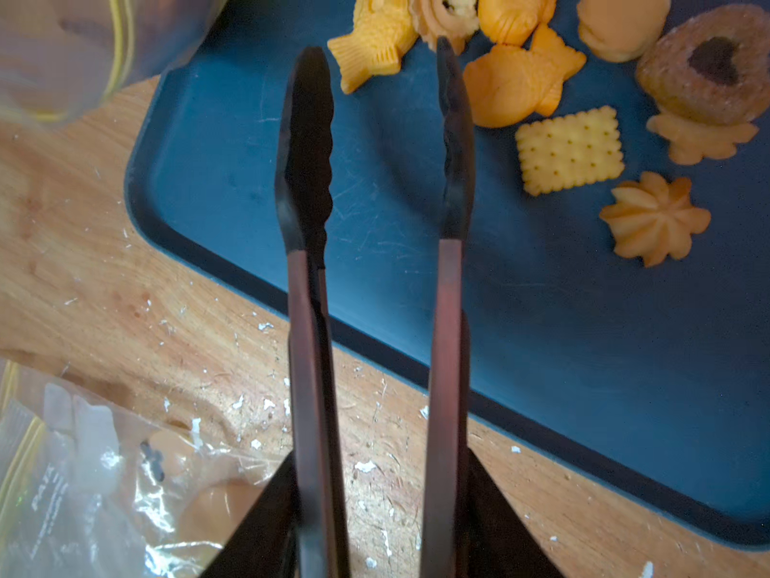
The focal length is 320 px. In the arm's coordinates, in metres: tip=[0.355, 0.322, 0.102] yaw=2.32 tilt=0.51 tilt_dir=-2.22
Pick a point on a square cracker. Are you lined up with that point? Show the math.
Square cracker: at (569, 147)
Going straight down, the gripper lands at: (397, 386)
Gap right in the picture: about 0.084 m
Gap up in the picture: about 0.116 m
Picture right, in the arm's axes = (cos(yaw), sin(yaw)) = (cos(2.32), sin(2.32)) = (-0.681, 0.732)
Picture up, in the arm's axes = (-sin(yaw), cos(yaw)) = (-0.732, -0.681)
Move = gap right * picture right + gap up * picture up = 0.084 * (-0.681, 0.732) + 0.116 * (-0.732, -0.681) = (-0.142, -0.018) m
New position = tip + move = (0.355, 0.322) + (-0.142, -0.018) = (0.213, 0.304) m
Distance to move = sqrt((-0.142)^2 + (-0.018)^2) = 0.143 m
Lined up (within 0.02 m)? 0.143 >= 0.02, so no
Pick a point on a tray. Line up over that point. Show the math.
Tray: at (672, 376)
Going straight down, the gripper lands at: (397, 386)
Gap right in the picture: about 0.140 m
Gap up in the picture: about 0.011 m
Picture right, in the arm's axes = (cos(yaw), sin(yaw)) = (cos(2.32), sin(2.32)) = (-0.681, 0.732)
Picture up, in the arm's axes = (-sin(yaw), cos(yaw)) = (-0.732, -0.681)
Move = gap right * picture right + gap up * picture up = 0.140 * (-0.681, 0.732) + 0.011 * (-0.732, -0.681) = (-0.103, 0.095) m
New position = tip + move = (0.355, 0.322) + (-0.103, 0.095) = (0.252, 0.417) m
Distance to move = sqrt((-0.103)^2 + 0.095^2) = 0.140 m
Lined up to begin with (within 0.02 m)? 0.140 >= 0.02, so no
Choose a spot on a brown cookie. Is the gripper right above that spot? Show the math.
Brown cookie: at (704, 71)
Going straight down, the gripper lands at: (397, 386)
Gap right in the picture: about 0.133 m
Gap up in the picture: about 0.139 m
Picture right, in the arm's axes = (cos(yaw), sin(yaw)) = (cos(2.32), sin(2.32)) = (-0.681, 0.732)
Picture up, in the arm's axes = (-sin(yaw), cos(yaw)) = (-0.732, -0.681)
Move = gap right * picture right + gap up * picture up = 0.133 * (-0.681, 0.732) + 0.139 * (-0.732, -0.681) = (-0.192, 0.003) m
New position = tip + move = (0.355, 0.322) + (-0.192, 0.003) = (0.163, 0.325) m
Distance to move = sqrt((-0.192)^2 + 0.003^2) = 0.192 m
Lined up (within 0.02 m)? 0.192 >= 0.02, so no
